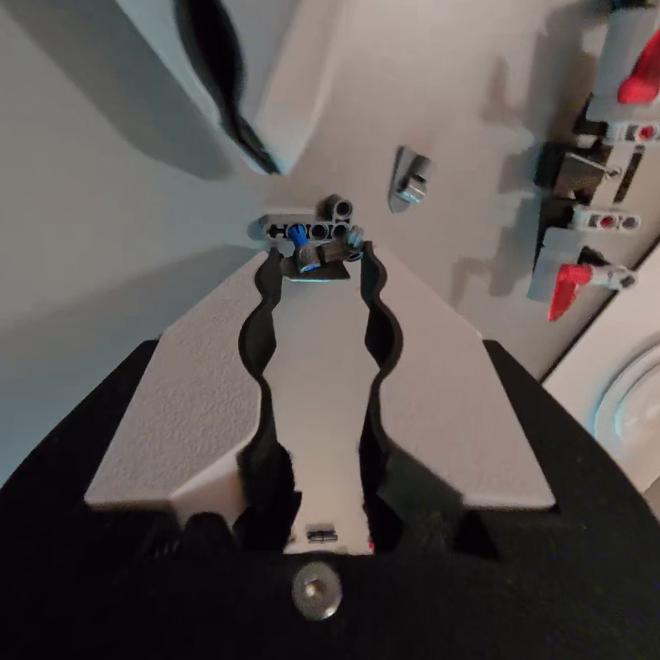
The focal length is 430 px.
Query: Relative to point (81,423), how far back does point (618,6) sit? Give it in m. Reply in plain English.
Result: The front-to-back separation from point (81,423) back to point (618,6) is 0.056 m.
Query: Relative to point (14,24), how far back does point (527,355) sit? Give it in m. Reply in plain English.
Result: The front-to-back separation from point (14,24) back to point (527,355) is 0.122 m.
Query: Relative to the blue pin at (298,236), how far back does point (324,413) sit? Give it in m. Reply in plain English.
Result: The front-to-back separation from the blue pin at (298,236) back to point (324,413) is 0.060 m.
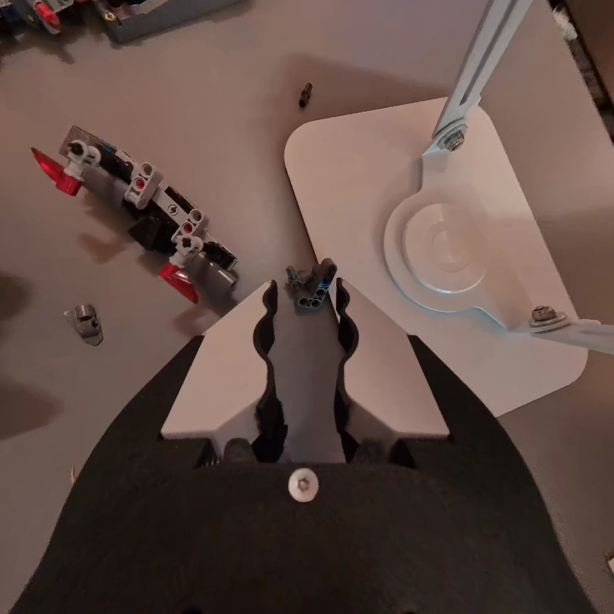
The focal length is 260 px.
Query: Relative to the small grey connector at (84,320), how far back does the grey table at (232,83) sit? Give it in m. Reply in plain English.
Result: The front-to-back separation from the small grey connector at (84,320) back to the grey table at (232,83) is 0.038 m.
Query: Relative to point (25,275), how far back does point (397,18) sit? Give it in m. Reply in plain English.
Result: The front-to-back separation from point (25,275) back to point (397,18) is 0.064 m.
